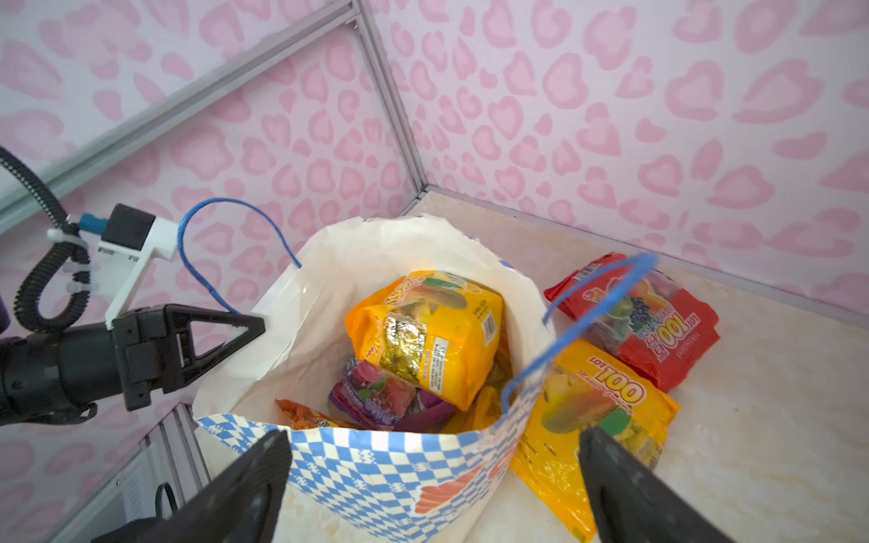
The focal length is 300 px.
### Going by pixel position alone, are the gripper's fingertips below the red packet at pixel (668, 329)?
Yes.

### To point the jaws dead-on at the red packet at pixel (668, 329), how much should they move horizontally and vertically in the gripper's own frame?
Right: 12.0 inches and down: 5.7 inches.

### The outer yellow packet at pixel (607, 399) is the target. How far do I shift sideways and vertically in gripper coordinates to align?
Right: 8.2 inches and down: 7.7 inches.

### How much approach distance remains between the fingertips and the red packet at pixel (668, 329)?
Approximately 9.8 inches.

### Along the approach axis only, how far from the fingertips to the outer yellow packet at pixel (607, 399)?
Approximately 7.5 inches.

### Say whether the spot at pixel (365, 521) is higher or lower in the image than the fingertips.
Lower.

